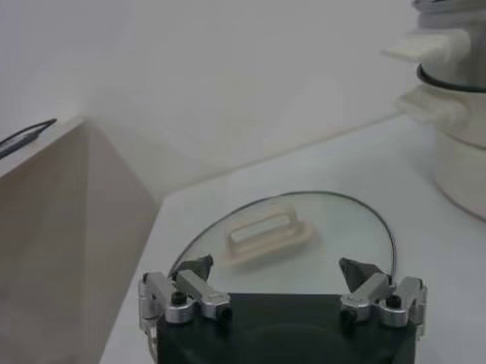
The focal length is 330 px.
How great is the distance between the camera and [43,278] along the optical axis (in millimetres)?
795

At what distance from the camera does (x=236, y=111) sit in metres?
0.620

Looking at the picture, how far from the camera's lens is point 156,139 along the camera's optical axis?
648 mm

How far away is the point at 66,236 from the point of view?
746 mm

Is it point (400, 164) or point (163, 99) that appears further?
point (163, 99)

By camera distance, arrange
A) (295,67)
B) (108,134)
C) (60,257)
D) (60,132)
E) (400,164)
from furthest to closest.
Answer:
(60,257) > (108,134) > (295,67) > (60,132) > (400,164)

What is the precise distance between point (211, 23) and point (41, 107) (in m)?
0.351

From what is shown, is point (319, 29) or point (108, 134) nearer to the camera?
point (319, 29)

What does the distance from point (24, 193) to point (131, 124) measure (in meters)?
0.281

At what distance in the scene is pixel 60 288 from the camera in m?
0.810

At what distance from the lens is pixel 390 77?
585 mm

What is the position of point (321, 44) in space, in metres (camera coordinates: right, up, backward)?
(0.138, 0.243, -0.563)

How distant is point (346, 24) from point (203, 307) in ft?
1.818

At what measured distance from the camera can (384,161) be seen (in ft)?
1.621

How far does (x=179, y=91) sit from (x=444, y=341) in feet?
1.773

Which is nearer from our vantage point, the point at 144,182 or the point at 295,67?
the point at 295,67

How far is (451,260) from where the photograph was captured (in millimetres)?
303

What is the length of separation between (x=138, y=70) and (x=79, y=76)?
0.346 ft

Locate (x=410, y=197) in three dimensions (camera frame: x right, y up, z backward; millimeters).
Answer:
(214, -19, -400)

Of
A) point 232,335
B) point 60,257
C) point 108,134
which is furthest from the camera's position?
point 60,257

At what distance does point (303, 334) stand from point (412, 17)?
1.964ft

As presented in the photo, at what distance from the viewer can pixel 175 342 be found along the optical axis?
12.9 cm

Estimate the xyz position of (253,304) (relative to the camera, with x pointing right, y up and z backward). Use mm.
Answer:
(5, -58, -154)
